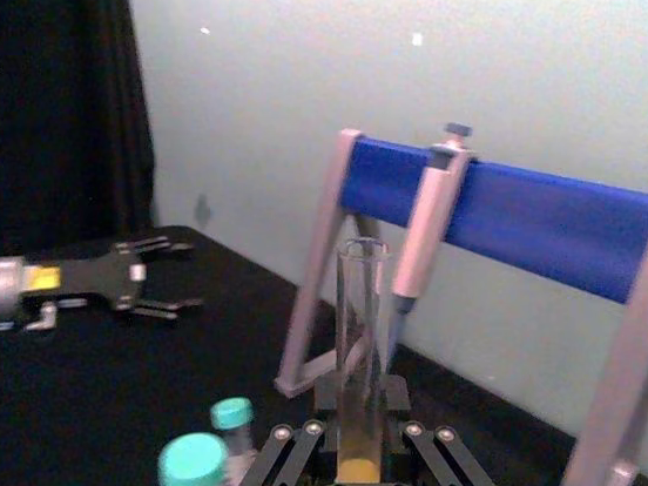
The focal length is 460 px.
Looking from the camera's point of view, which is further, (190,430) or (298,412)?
(298,412)

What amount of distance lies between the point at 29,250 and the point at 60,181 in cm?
15.2

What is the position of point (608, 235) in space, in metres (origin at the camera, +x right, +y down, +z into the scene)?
(0.177, -0.005, 0.280)

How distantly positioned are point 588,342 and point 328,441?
379mm

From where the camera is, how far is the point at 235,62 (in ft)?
2.390

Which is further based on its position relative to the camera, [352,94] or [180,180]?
[180,180]

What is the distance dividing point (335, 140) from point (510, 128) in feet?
0.787

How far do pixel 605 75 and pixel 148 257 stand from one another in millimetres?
448

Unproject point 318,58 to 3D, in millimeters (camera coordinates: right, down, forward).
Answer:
(-6, -238, 593)

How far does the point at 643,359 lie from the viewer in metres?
0.260

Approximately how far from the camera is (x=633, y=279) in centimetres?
26.9

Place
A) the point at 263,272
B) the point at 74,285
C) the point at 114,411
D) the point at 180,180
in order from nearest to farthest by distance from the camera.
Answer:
the point at 74,285 → the point at 114,411 → the point at 263,272 → the point at 180,180

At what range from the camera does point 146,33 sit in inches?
36.24

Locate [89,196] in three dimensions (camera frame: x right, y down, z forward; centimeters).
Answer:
(-49.9, -9.9, 99.8)

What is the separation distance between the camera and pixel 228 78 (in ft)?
2.468

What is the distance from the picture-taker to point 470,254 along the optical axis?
494 mm

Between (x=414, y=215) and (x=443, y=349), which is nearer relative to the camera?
(x=414, y=215)

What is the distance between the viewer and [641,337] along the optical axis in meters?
0.261

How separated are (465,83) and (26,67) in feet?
2.677

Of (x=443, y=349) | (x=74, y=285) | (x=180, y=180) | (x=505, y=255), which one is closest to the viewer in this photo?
(x=505, y=255)

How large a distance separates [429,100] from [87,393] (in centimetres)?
46.9

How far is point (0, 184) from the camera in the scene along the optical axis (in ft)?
2.880

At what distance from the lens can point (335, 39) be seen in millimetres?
566
